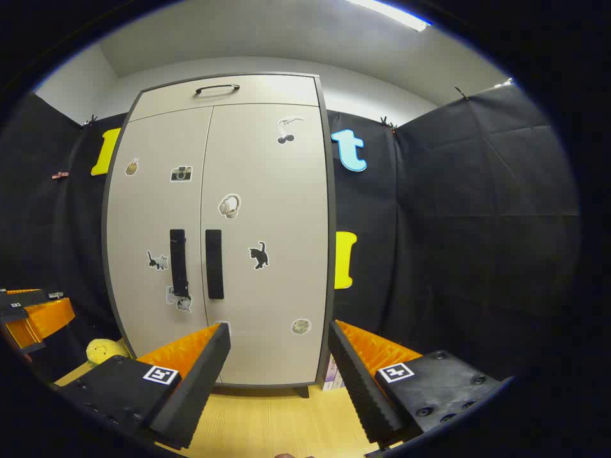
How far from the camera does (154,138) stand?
0.321 metres

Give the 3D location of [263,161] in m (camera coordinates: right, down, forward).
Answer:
(-0.078, -0.149, 0.372)

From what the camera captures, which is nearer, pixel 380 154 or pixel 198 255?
pixel 198 255

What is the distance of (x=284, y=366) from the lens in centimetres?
38.4

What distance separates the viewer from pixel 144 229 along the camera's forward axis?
0.320m

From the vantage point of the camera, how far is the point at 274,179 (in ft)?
1.232

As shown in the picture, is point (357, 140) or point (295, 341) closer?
point (295, 341)

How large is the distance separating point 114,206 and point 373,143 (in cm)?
114.4

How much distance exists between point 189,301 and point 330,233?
32.3 cm

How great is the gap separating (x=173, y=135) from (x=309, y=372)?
0.715 metres

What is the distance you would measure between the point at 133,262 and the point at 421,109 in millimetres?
2055

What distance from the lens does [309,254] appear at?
387 mm

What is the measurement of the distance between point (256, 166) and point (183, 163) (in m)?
0.152

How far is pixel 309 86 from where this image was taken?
1.299 feet

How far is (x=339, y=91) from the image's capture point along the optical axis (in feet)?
3.563

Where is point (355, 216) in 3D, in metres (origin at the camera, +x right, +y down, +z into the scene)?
(0.238, -0.067, 0.949)

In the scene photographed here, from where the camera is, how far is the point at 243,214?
1.192ft

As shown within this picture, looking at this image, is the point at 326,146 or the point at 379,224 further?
the point at 379,224

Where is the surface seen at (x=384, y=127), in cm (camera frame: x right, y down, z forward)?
(48.2, -66.9, 100.3)

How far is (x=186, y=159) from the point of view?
0.340 meters

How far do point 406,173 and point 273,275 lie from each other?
38.34 inches
